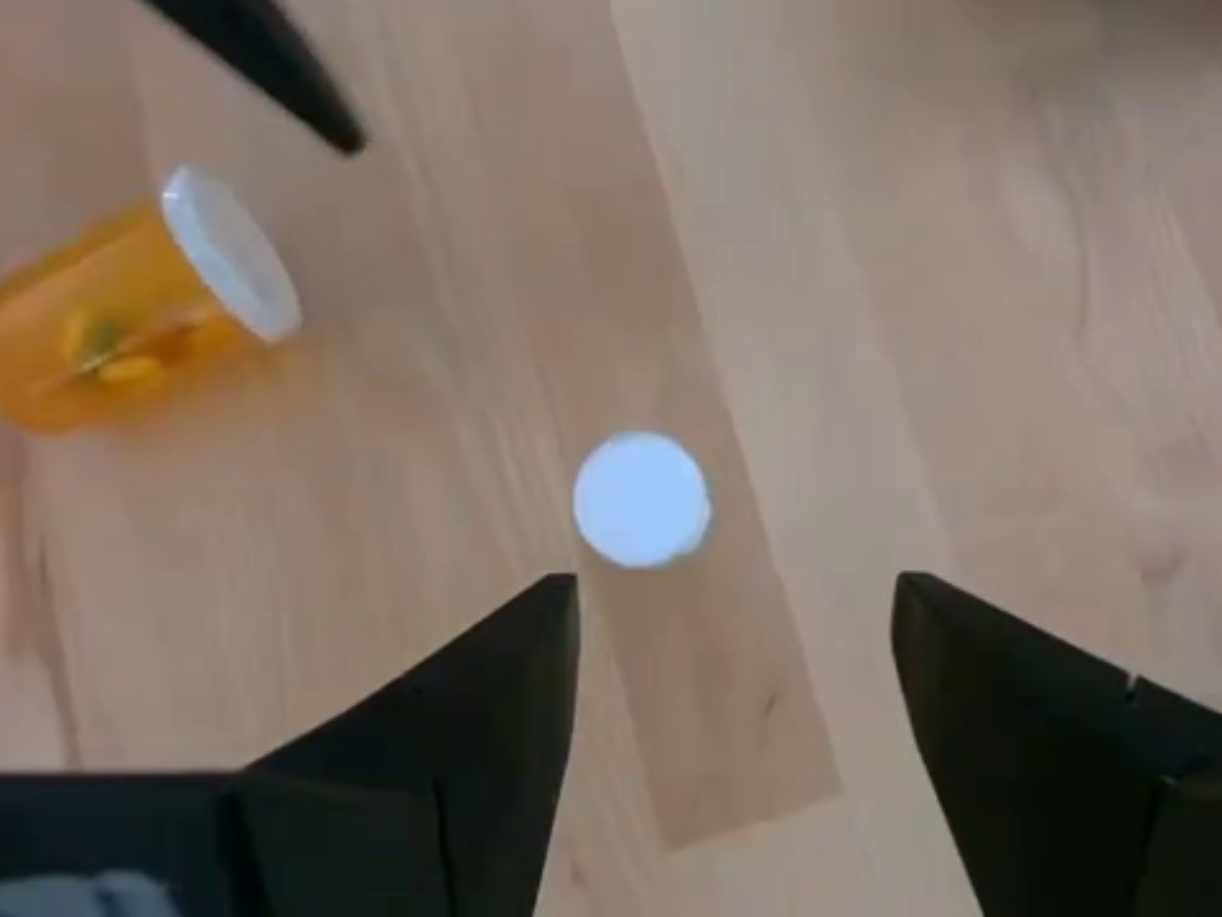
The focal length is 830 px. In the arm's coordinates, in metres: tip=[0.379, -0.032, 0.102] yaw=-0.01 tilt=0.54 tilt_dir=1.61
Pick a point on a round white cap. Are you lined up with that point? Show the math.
Round white cap: at (642, 510)
Where the gripper would land: (707, 608)
Error right in the picture ≈ -0.014 m
Error up in the picture ≈ 0.018 m
Picture right, in the arm's axes = (cos(yaw), sin(yaw)) = (cos(-0.01), sin(-0.01)) = (1.000, -0.010)
Picture up, in the arm's axes = (-sin(yaw), cos(yaw)) = (0.010, 1.000)
Move = error right × picture right + error up × picture up = -0.014 × (1.000, -0.010) + 0.018 × (0.010, 1.000) = (-0.014, 0.018) m
Goal = tip + move = (0.379, -0.032) + (-0.014, 0.018) = (0.365, -0.014) m
Length of the move = √((-0.014)² + 0.018²) = 0.023 m
Lined up (within 0.02 m)? 0.023 ≥ 0.02, so no
